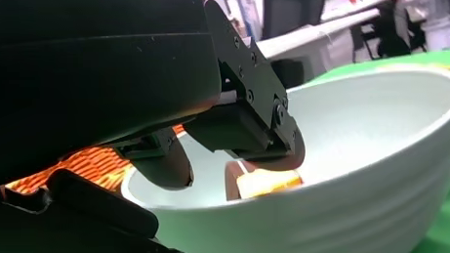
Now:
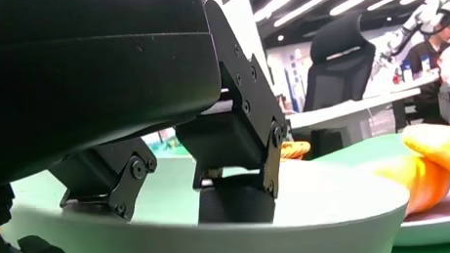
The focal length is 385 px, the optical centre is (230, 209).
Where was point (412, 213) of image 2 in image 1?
hidden
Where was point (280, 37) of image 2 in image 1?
out of view
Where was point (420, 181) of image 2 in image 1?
hidden
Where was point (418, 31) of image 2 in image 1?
out of view
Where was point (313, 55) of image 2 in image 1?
out of view
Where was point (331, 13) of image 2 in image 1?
out of view
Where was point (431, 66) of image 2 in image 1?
out of view
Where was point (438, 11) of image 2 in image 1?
out of view
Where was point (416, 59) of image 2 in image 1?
out of view
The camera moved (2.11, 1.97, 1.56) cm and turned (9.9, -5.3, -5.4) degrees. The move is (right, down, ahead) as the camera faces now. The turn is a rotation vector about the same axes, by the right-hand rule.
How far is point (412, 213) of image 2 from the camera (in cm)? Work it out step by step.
In image 1: hidden, so can't triangulate
Estimated depth ≈ 33.7 cm
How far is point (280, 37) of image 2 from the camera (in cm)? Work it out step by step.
In image 1: out of view, so can't triangulate
Estimated depth ≈ 485.8 cm
